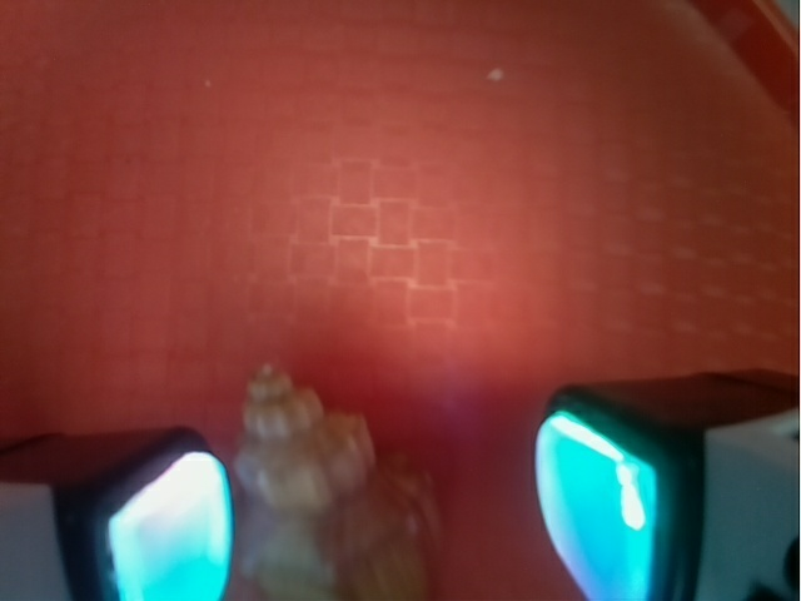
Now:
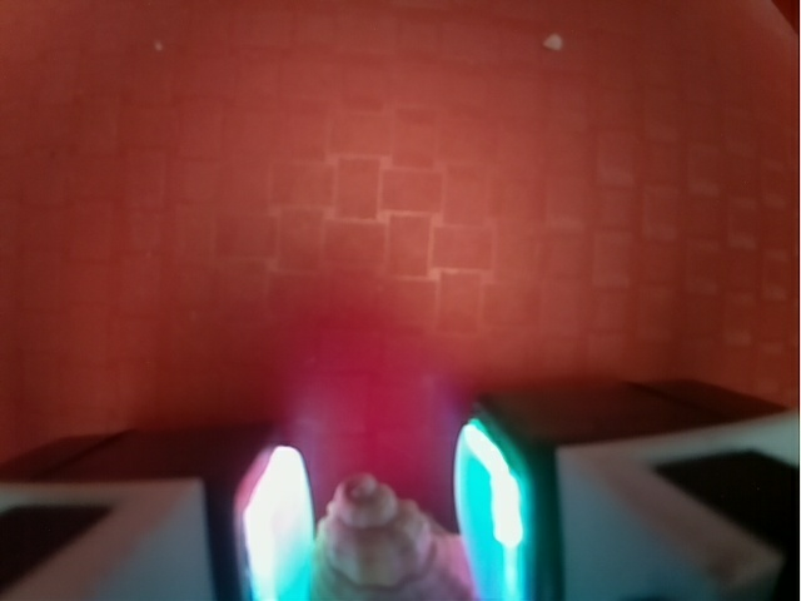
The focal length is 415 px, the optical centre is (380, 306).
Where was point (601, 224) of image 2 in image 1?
[534, 206]
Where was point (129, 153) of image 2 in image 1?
[187, 160]
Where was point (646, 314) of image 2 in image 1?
[571, 271]
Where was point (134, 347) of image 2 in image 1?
[192, 302]
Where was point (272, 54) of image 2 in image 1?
[291, 89]
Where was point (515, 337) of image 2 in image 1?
[473, 289]
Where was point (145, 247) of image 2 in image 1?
[200, 228]
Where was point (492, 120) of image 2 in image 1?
[451, 133]
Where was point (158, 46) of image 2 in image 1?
[207, 83]
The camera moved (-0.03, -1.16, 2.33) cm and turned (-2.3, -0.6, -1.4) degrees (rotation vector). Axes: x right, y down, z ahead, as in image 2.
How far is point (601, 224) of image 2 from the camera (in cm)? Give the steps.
Same point in image 1: (534, 206)
Lens distortion: small
With the camera's turn undone = (534, 206) rotated by (2.3, 0.6, 1.4) degrees = (543, 192)
Disparity in x = 543 - 601 = -58 px
Pixels from centre = 543 - 380 = 163 px
Depth = (focal length * move right - pixels from centre * move ahead) / disparity = (415 * (-0.03) - 163 * 2.33) / (-58) = (-12.45 - 379.79) / (-58) = -392.24 / (-58) = 6.8 cm
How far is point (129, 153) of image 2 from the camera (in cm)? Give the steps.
Same point in image 1: (187, 160)
Lens distortion: too large to triangulate
Depth by eye ~ 6.2 cm
